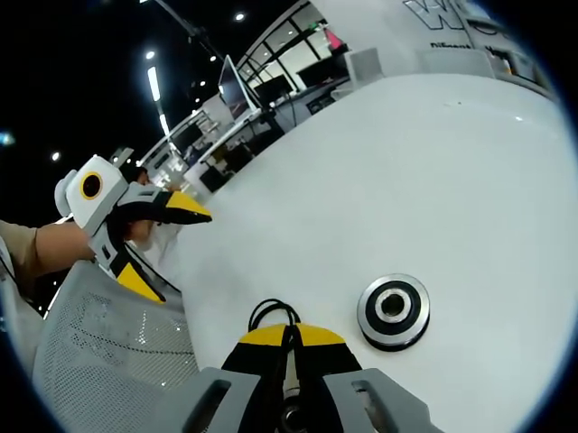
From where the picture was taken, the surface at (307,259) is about 17 cm away.
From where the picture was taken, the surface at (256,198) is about 32 cm away.
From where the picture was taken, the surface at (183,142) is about 261 cm away.
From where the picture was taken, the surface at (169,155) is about 347 cm away.
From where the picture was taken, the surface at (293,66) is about 255 cm away.
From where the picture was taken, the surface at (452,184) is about 13 cm away.
